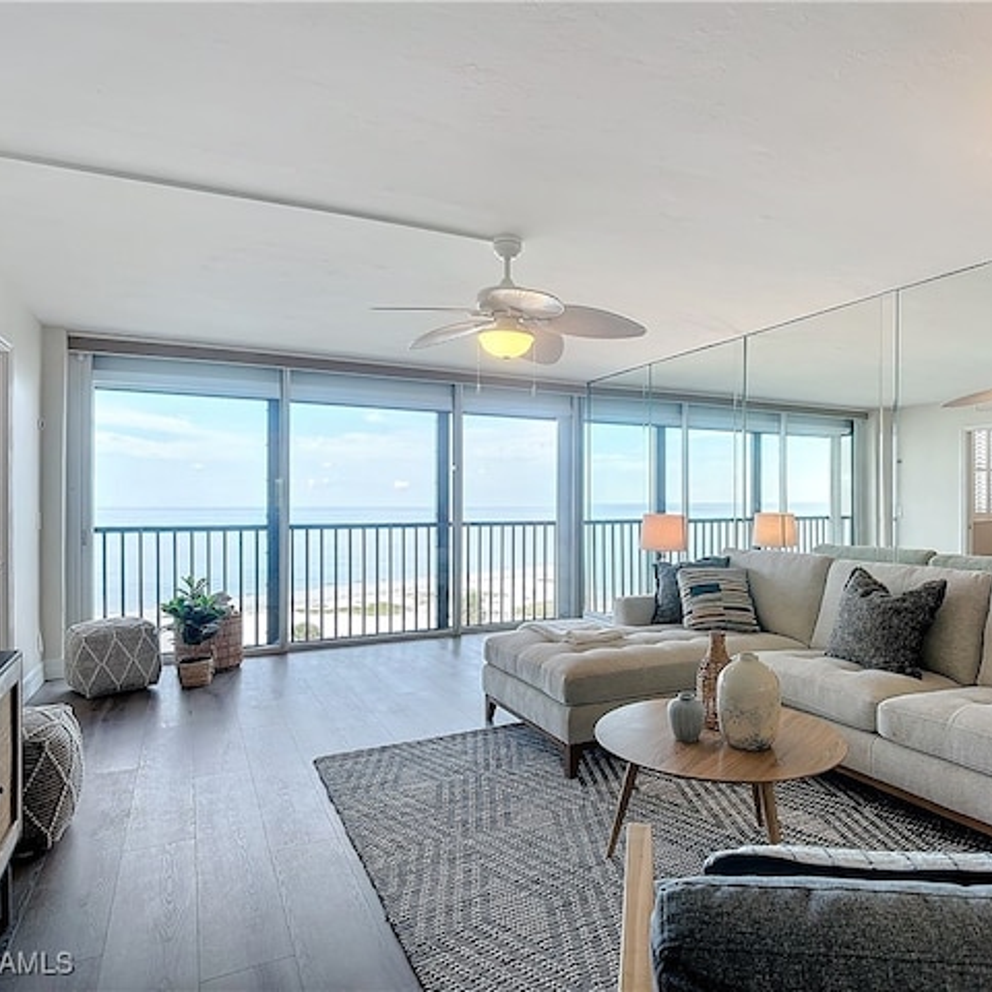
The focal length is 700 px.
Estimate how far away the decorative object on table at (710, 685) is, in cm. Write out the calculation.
Opposite edges: (722, 631), (705, 727)
Real size ≈ 33.2 cm
Apparent size = √((722 - 705)² + (727 - 631)²) = 97 px
Depth = focal length × real size / apparent size = 700 × 33.2 / 97 = 239.6 cm
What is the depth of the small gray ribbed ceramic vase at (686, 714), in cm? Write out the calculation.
Opposite edges: (686, 691), (686, 744)
Real size ≈ 16.8 cm
Apparent size = 744 - 691 = 53 px
Depth = focal length × real size / apparent size = 700 × 16.8 / 53 = 221.9 cm
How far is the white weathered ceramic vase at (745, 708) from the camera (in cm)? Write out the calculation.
Opposite edges: (750, 652), (750, 752)
Real size ≈ 30.5 cm
Apparent size = 752 - 652 = 100 px
Depth = focal length × real size / apparent size = 700 × 30.5 / 100 = 213.5 cm
